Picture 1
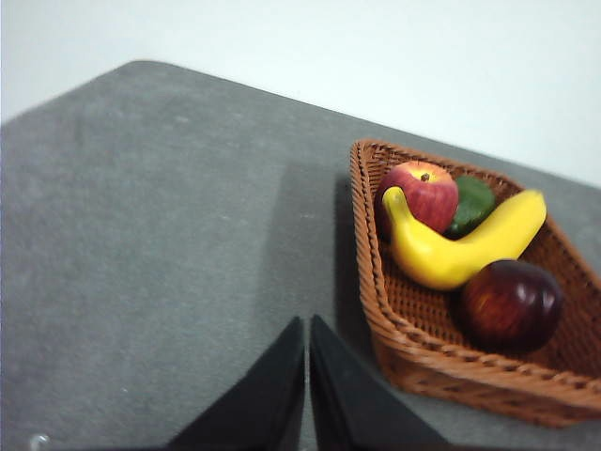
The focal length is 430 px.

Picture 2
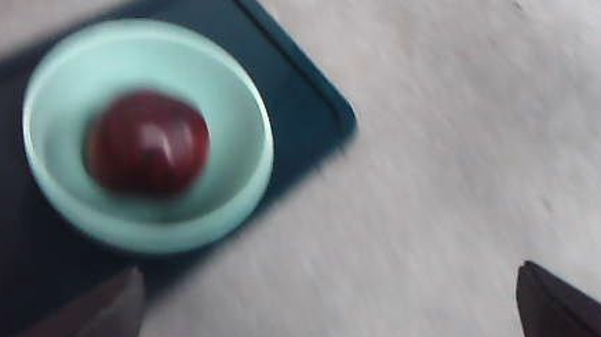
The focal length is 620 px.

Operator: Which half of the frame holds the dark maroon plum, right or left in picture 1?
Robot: Right
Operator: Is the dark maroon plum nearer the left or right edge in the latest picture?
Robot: Left
